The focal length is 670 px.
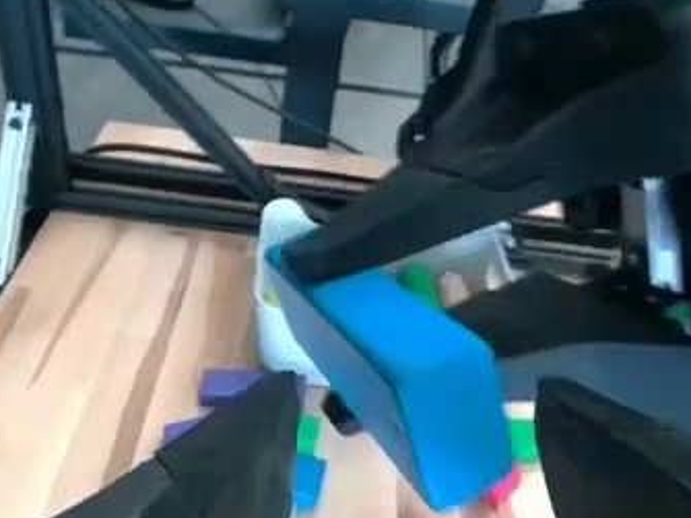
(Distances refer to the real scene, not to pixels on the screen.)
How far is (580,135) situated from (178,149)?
0.634 m

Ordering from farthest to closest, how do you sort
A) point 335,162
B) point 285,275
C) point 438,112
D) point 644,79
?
point 335,162 → point 438,112 → point 285,275 → point 644,79

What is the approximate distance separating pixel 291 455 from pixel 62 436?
0.398m

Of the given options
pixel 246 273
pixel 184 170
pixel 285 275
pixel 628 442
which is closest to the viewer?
pixel 628 442

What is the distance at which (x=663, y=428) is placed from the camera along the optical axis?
8.1 centimetres

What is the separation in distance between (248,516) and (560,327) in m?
0.093

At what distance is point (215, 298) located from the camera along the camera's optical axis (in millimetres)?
570

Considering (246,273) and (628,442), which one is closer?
(628,442)

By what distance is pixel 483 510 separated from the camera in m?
0.446

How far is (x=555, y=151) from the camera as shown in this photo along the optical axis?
0.125 m

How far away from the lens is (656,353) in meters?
0.136

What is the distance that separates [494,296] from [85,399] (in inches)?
15.06

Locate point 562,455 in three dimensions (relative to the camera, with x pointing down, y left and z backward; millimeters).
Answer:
(27, -30, -92)

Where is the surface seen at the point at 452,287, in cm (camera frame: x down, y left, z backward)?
(2.6, -9.3, -58.0)

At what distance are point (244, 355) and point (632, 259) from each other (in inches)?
15.80

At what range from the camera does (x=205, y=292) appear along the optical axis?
1.886 feet

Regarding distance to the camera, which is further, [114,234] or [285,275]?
[114,234]

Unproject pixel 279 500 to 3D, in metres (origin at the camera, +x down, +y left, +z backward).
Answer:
(0.034, 0.009, -0.092)

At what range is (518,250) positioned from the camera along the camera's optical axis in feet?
2.193

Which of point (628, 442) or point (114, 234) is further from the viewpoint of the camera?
point (114, 234)

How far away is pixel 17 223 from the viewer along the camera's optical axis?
562 millimetres

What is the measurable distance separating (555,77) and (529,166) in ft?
0.091

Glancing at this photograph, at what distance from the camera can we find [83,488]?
0.415 m
